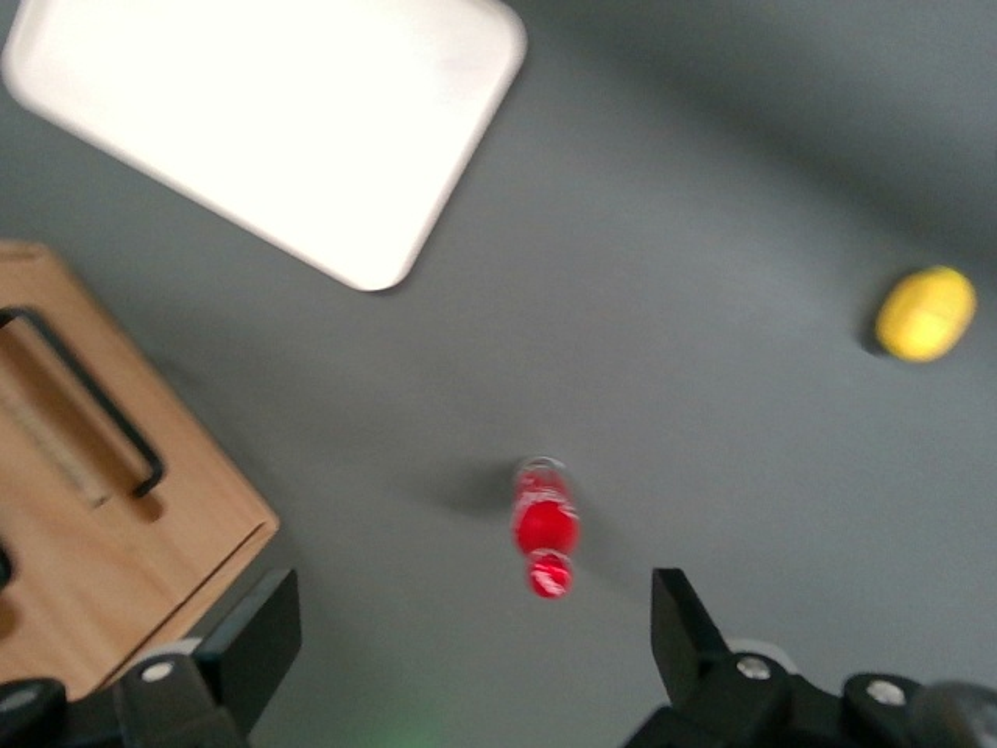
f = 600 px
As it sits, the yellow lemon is 53 mm tall.
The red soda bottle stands 188 mm high.
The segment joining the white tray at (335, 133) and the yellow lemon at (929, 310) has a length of 541 mm.
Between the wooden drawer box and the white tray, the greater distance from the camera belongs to the white tray.
